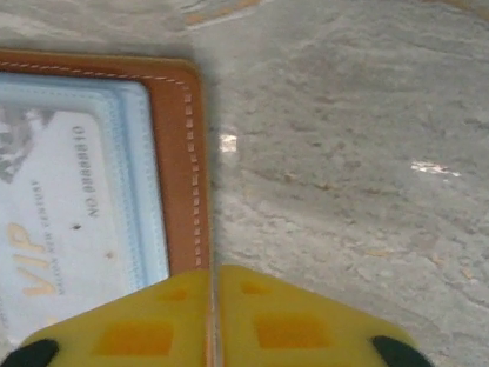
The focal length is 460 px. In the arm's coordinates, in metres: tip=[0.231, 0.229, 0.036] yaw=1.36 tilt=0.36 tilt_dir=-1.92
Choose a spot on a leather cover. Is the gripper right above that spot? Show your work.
Leather cover: at (169, 79)
Going straight down, the gripper lands at: (248, 221)
Error right in the picture ~ -0.016 m
Error up in the picture ~ 0.037 m
Picture right, in the arm's axes = (cos(yaw), sin(yaw)) = (cos(1.36), sin(1.36)) = (0.209, 0.978)
Picture up, in the arm's axes = (-sin(yaw), cos(yaw)) = (-0.978, 0.209)
Move = error right * picture right + error up * picture up = -0.016 * (0.209, 0.978) + 0.037 * (-0.978, 0.209) = (-0.040, -0.008) m
Target = tip + move = (0.231, 0.229) + (-0.040, -0.008) = (0.191, 0.221) m
Distance to move = sqrt((-0.040)**2 + (-0.008)**2) = 0.041 m
Lined up (within 0.02 m)? 0.041 >= 0.02, so no
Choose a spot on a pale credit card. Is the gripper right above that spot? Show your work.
Pale credit card: at (28, 182)
Going straight down, the gripper lands at: (248, 221)
Error right in the picture ~ -0.056 m
Error up in the picture ~ 0.007 m
Picture right, in the arm's axes = (cos(yaw), sin(yaw)) = (cos(1.36), sin(1.36)) = (0.209, 0.978)
Picture up, in the arm's axes = (-sin(yaw), cos(yaw)) = (-0.978, 0.209)
Move = error right * picture right + error up * picture up = -0.056 * (0.209, 0.978) + 0.007 * (-0.978, 0.209) = (-0.019, -0.053) m
Target = tip + move = (0.231, 0.229) + (-0.019, -0.053) = (0.212, 0.176) m
Distance to move = sqrt((-0.019)**2 + (-0.053)**2) = 0.056 m
Lined up (within 0.02 m)? 0.056 >= 0.02, so no
